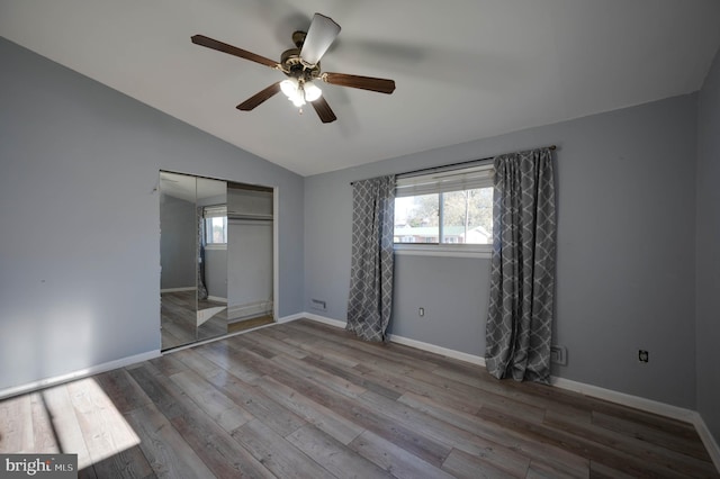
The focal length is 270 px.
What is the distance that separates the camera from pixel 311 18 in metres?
1.79

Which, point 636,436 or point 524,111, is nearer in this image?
point 636,436

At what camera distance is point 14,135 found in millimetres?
2328

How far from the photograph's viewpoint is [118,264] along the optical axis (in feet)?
9.30

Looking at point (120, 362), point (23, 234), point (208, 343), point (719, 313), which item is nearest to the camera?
point (719, 313)

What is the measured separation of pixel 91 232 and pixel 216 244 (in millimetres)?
1246

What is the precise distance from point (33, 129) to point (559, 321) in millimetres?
4953

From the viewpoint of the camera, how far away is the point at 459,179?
3.06m

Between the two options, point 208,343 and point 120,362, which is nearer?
point 120,362

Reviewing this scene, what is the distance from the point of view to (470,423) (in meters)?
1.98

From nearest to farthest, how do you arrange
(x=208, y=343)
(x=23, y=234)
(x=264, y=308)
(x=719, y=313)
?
(x=719, y=313) → (x=23, y=234) → (x=208, y=343) → (x=264, y=308)

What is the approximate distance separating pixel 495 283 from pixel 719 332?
134cm

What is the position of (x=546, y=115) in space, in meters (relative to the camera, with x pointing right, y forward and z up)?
(1.64, 2.41, 1.09)

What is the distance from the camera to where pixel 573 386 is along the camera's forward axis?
238cm

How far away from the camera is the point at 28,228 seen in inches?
93.8

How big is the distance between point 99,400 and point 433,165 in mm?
3819

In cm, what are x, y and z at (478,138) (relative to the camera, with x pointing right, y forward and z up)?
(125, 290, 106)

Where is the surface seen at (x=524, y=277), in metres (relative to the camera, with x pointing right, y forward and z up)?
(1.52, 2.52, -0.35)

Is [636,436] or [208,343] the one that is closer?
[636,436]

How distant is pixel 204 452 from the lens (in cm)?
169

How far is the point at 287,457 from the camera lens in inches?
65.4

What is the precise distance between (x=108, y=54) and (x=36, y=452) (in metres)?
2.94

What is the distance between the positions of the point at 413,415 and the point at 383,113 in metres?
2.62
